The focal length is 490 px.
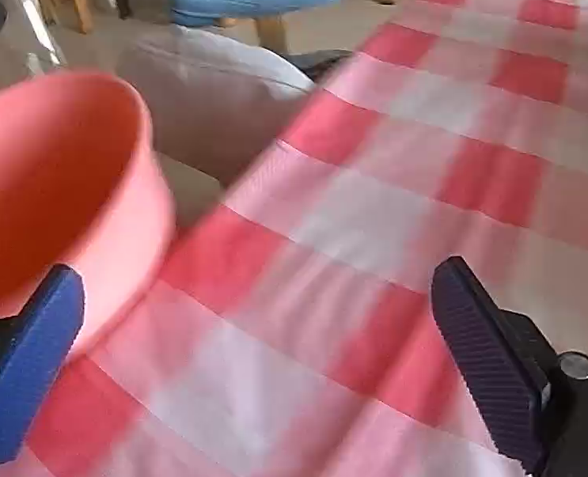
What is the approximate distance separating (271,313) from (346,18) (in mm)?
1233

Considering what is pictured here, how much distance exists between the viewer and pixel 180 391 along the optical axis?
208mm

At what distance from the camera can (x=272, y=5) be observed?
1.978 feet

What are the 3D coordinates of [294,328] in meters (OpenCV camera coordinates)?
(0.000, 0.042, 0.221)

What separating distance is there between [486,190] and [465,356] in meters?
0.174

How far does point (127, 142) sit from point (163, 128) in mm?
145

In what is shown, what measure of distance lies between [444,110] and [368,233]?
4.38 inches

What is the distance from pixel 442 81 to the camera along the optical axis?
12.45 inches

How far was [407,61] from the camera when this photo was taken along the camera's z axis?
0.337 meters

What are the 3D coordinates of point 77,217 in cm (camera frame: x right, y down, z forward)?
(-16.8, -1.2, 35.2)

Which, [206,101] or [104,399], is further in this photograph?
[206,101]

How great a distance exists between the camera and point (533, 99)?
0.292 meters

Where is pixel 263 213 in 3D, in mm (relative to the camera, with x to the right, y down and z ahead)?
(-16, -13, 265)

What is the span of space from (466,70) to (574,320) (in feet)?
0.668

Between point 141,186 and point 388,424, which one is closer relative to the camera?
point 388,424

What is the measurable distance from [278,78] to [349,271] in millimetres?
168

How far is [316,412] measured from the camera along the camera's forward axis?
0.195 metres

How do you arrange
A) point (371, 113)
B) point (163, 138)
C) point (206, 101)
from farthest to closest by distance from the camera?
1. point (163, 138)
2. point (206, 101)
3. point (371, 113)

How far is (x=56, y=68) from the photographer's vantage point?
140.7 centimetres

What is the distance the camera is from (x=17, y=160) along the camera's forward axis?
12.56 inches

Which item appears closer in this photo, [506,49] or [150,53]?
[506,49]

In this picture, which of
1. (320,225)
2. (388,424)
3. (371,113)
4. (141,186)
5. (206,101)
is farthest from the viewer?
(206,101)

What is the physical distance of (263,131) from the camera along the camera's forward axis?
34.6cm
